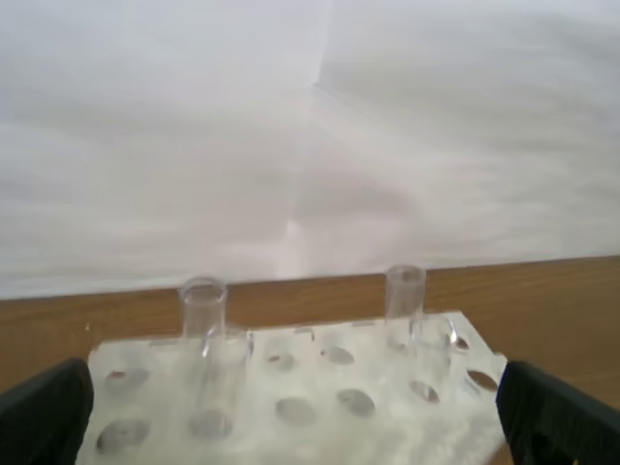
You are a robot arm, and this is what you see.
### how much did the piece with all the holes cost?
can't tell from the photo

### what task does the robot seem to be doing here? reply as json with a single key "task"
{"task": "placing or removing clear glass tubes in a white rack"}

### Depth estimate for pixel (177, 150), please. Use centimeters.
28.0

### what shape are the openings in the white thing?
round

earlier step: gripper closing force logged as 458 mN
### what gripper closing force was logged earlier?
458 mN

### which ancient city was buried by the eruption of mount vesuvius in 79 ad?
pompeii was buried by the eruption of mount vesuvius.

